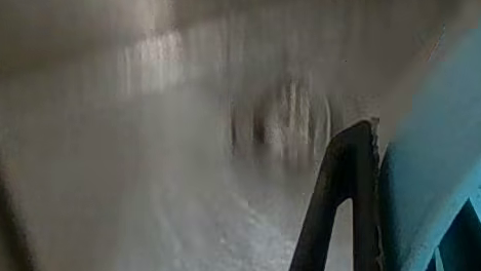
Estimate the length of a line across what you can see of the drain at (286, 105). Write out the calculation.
Physical size ≈ 7.9 cm
Endpoints: (271, 160), (295, 76)
Apparent size = √((295 - 271)² + (160 - 76)²) = 87 px
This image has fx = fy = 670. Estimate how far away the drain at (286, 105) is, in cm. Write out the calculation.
Distance from the camera = focal length · physical size / apparent size = 670 · 7.9 / 87 = 60.8 cm
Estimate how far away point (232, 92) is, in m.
0.563
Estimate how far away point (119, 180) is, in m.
0.519
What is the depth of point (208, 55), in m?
0.563
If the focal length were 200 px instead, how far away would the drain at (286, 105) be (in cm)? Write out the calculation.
Distance from the camera = focal length · physical size / apparent size = 200 · 7.9 / 87 = 18.2 cm
